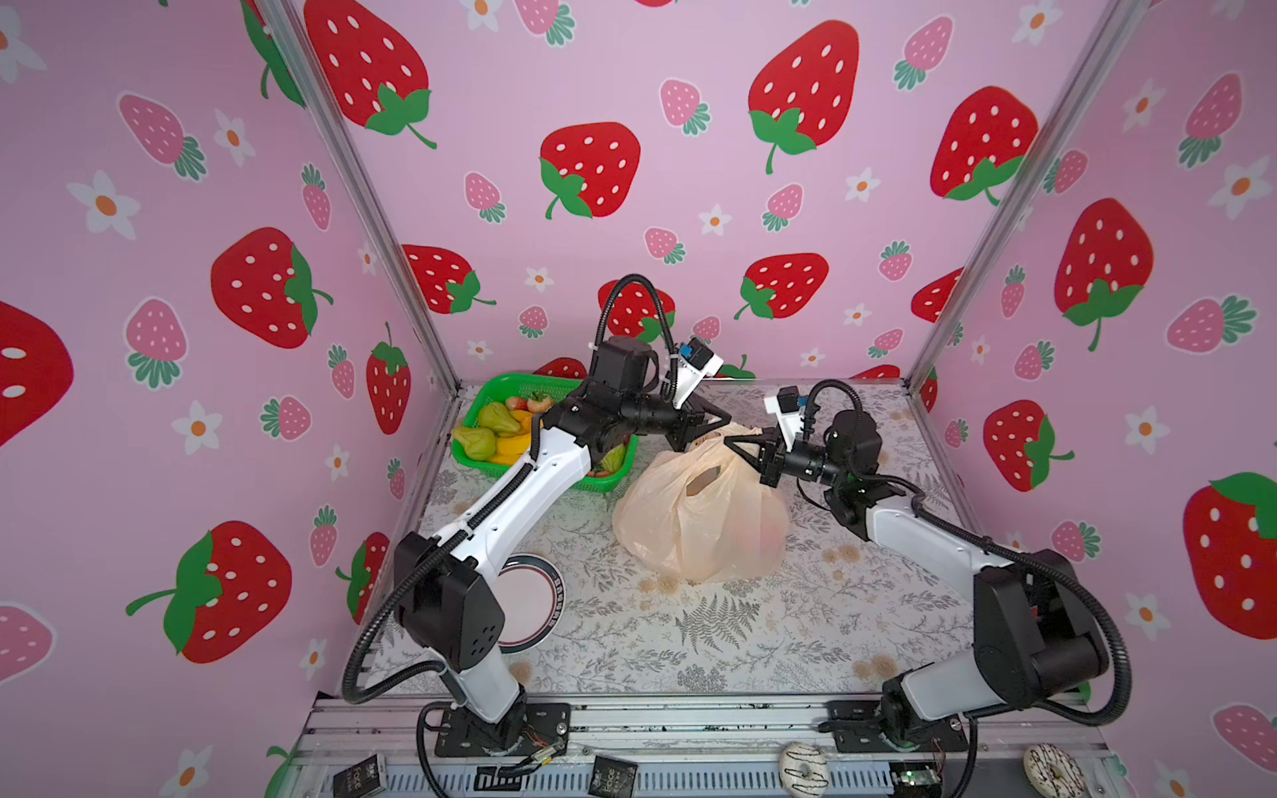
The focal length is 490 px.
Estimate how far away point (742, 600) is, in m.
0.89
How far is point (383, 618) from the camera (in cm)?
38.9
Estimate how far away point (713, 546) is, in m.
0.82
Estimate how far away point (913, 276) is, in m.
1.05
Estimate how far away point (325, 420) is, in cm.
77.4
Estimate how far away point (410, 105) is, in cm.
79.7
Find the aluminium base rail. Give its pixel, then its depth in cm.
(624, 746), 74.3 cm
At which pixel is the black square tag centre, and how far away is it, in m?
(611, 777), 0.696 m
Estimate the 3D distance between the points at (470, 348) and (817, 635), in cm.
98.8
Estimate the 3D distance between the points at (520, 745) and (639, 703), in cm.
18.9
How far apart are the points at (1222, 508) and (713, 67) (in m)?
0.91
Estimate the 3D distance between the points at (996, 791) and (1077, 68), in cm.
110.6
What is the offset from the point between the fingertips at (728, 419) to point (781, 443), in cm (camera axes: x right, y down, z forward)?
7.9, 3.7, -0.2
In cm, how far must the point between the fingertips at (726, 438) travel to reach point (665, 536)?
19.5
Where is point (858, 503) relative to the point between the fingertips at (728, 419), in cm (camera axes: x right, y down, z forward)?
16.4, 11.5, -7.9
